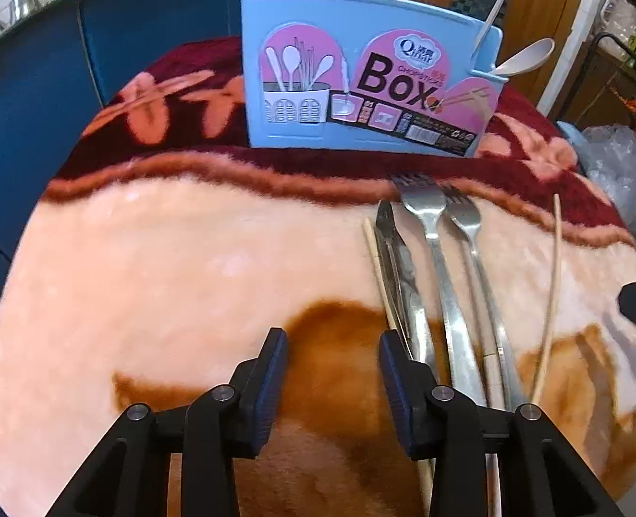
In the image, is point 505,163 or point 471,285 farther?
point 505,163

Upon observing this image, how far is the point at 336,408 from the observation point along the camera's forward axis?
0.111 metres

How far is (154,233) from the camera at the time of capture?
0.503ft

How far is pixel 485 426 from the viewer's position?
6.4cm

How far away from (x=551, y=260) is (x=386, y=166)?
0.441 feet

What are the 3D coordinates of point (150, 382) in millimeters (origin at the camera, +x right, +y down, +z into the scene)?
(-77, 56, 111)

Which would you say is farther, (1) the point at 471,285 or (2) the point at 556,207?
(2) the point at 556,207

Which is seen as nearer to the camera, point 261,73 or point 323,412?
point 323,412

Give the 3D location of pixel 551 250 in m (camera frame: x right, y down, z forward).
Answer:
(0.164, -0.006, 0.161)

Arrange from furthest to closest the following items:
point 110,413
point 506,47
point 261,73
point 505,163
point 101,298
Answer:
point 506,47 → point 505,163 → point 261,73 → point 101,298 → point 110,413

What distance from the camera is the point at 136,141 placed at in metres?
0.207

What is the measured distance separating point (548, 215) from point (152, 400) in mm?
283

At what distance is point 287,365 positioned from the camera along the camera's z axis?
0.121 metres

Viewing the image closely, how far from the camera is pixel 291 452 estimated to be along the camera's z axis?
0.330ft

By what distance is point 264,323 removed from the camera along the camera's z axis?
13.0 cm

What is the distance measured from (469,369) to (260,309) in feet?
0.326

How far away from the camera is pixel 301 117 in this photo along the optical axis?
184 millimetres

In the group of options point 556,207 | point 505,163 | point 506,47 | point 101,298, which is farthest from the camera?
point 506,47

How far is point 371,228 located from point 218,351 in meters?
0.100

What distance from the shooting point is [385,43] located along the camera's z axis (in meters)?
0.139

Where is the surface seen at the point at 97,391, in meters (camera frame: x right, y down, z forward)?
(-0.109, 0.064, 0.104)

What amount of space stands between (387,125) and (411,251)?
0.095 metres

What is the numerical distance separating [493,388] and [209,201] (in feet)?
0.599
